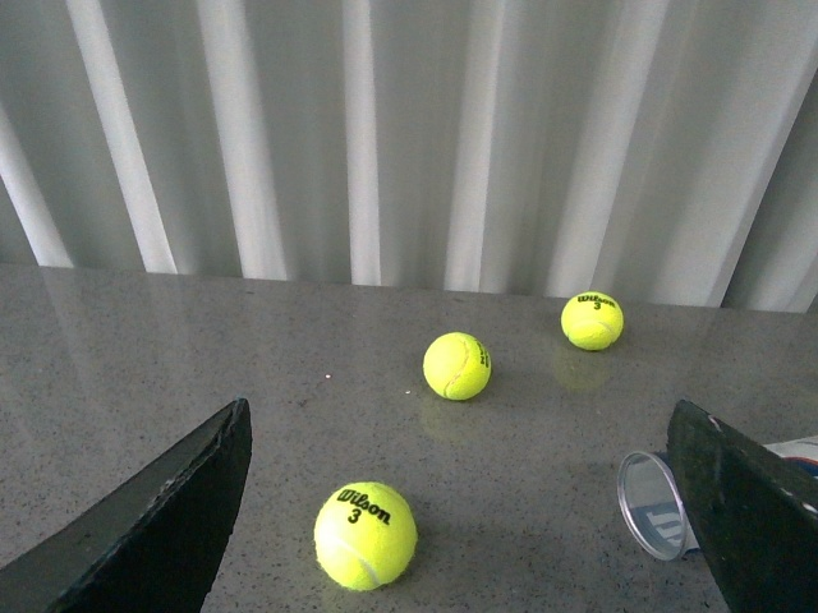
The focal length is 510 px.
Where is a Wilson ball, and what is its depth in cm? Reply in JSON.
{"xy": [363, 534], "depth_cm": 32.0}
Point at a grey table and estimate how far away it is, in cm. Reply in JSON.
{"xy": [154, 346], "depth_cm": 57.2}
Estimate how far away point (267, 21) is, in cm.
55.0
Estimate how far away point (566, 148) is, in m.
0.623
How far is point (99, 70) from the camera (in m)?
0.573
